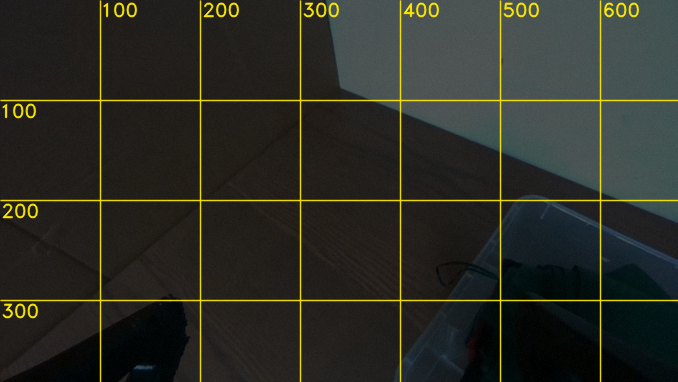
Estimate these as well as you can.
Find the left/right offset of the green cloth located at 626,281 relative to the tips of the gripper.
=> Right: 274 mm.
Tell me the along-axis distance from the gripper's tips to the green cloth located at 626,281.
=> Approximately 185 mm.
